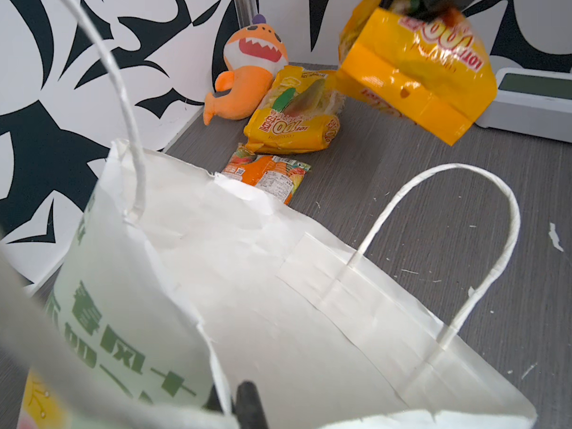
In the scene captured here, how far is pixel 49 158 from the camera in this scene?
0.415 metres

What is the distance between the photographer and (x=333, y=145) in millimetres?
521

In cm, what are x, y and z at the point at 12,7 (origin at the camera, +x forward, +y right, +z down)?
(34.0, -33.5, -23.8)

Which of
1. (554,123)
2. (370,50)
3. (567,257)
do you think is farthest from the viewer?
(554,123)

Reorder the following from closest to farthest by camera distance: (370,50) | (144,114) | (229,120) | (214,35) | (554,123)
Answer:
(370,50) < (554,123) < (144,114) < (229,120) < (214,35)

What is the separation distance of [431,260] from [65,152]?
51.4cm

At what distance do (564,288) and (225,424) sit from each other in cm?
39.5

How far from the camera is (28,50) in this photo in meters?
0.364

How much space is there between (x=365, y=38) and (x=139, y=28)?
403mm

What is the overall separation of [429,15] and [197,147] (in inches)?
15.16

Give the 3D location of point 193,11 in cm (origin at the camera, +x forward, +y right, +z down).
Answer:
(60.4, -18.4, -37.1)

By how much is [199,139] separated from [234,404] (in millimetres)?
550

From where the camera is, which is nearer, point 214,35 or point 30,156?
point 30,156

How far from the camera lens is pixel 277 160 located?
474 millimetres

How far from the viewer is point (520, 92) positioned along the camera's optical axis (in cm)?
46.9

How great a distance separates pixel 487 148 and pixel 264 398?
1.453 ft

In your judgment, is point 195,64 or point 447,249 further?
point 195,64

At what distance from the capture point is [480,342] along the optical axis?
329 millimetres

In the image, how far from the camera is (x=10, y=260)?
391mm

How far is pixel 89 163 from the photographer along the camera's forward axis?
1.551 feet

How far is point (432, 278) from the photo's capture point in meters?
0.372

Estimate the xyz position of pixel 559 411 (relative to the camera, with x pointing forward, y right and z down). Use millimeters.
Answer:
(294, 214, 149)

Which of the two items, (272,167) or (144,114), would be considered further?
(144,114)
